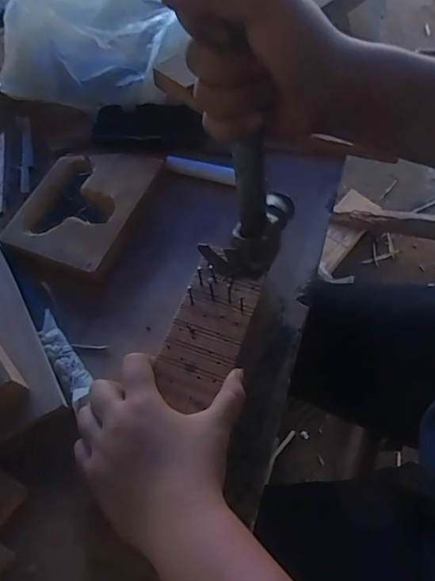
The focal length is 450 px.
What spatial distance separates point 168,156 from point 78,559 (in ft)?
1.206

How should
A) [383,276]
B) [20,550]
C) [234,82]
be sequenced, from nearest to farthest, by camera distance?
[234,82]
[20,550]
[383,276]

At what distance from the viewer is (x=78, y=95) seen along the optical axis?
517 mm

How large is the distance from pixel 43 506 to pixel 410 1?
7.419ft

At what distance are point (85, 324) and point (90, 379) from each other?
0.056 m

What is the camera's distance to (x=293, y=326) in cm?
38.9

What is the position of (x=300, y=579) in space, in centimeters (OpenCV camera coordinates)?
(7.2, 24.9, 37.2)

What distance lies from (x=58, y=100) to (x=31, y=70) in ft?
0.127

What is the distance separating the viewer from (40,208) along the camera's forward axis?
1.474 feet

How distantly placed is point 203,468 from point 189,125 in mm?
362

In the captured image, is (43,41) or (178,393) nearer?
(178,393)

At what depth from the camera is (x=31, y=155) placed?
50.4 centimetres

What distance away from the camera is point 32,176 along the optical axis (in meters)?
0.494

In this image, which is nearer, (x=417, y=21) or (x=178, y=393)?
(x=178, y=393)

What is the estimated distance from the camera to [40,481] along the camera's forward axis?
13.12 inches

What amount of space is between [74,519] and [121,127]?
0.384 metres

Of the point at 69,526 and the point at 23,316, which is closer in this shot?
the point at 69,526

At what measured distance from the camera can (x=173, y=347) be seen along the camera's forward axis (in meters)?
0.362

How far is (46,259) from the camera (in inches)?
16.52

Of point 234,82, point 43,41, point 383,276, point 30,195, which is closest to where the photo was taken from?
point 234,82

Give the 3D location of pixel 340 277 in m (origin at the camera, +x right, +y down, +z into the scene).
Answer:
(0.323, -0.032, 1.174)

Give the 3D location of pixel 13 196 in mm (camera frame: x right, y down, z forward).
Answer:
(-209, -96, 479)

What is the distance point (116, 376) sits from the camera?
37.7cm
